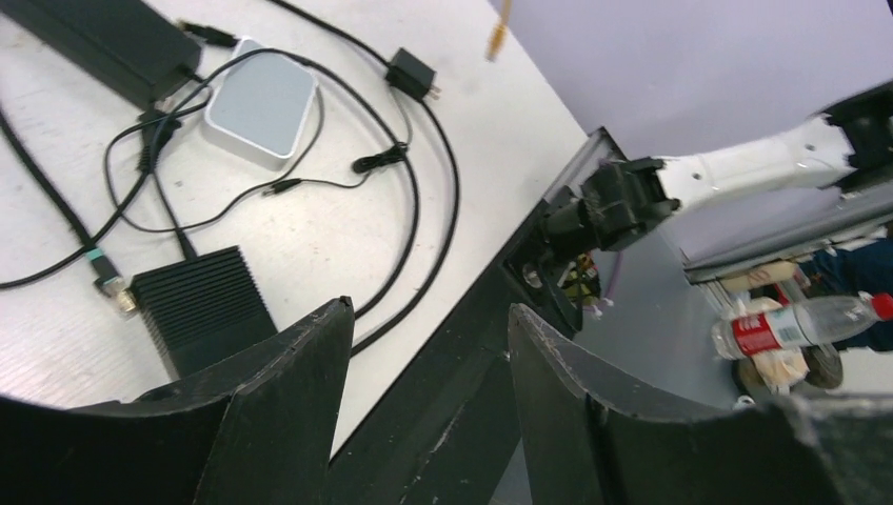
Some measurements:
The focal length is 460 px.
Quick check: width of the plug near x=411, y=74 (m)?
0.039 m or so.
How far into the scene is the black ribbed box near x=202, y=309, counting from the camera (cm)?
I'd estimate 28.6 cm.
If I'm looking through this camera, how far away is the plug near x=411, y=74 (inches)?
About 19.1 in from the camera.
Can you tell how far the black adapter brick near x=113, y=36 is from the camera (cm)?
Depth: 30.1 cm.
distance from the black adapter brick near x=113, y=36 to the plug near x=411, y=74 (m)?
About 0.266 m apart.
